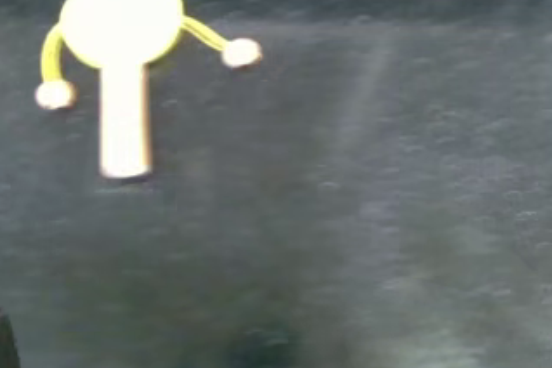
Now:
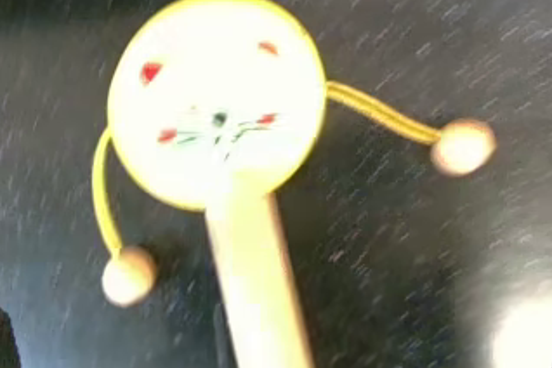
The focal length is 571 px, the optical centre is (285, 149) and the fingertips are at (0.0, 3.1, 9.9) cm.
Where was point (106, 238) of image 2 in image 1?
[47, 75]
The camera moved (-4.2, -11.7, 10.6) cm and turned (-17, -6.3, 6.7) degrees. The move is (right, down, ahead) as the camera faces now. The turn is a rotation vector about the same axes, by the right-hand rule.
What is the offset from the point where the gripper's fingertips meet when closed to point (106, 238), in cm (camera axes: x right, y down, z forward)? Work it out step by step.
In image 1: (47, 75)
Lens distortion: small
Corrected for the turn = (47, 75) rotated by (17, 6.3, -6.7) degrees = (85, -75)
Shift in y = -75 − 238 = -313 px
Pixels from centre = -75 − 149 = -224 px
Depth = (focal length × move down − pixels from centre × move ahead) ÷ shift = (571 × (-11.7) − (-224) × 10.6) ÷ (-313) = (-6680.7 − (-2374.4)) ÷ (-313) = -4306.3 ÷ (-313) = 13.8 cm
Right of the camera = (x − centre x) × depth ÷ focal length = (106 − 285) × 13.8 ÷ 571 = -4.3 cm
Down from the camera = (y − centre y) × depth ÷ focal length = (238 − 149) × 13.8 ÷ 571 = 2.2 cm
Offset = (right, down, depth) − fingertips = (-4.3, 2.2, 13.8) − (0.0, 3.1, 9.9) = (-4.3, -0.9, 3.9) cm
Between the fingers? no
